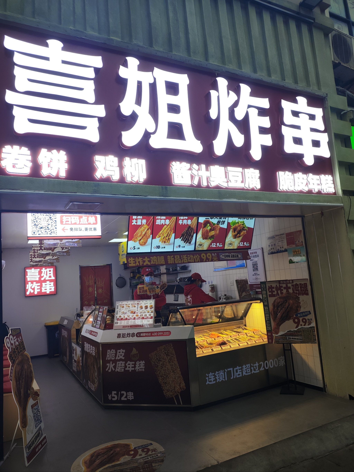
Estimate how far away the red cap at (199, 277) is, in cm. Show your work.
Edges: (191, 275), (206, 281)
Actual size ≈ 26.4 cm
Apparent size = √((206 − 191)² + (281 − 275)²) = 16 px
Focal length ≈ 340 px
Distance from the camera = focal length × actual size / apparent size = 340 × 26.4 / 16 = 561.0 cm
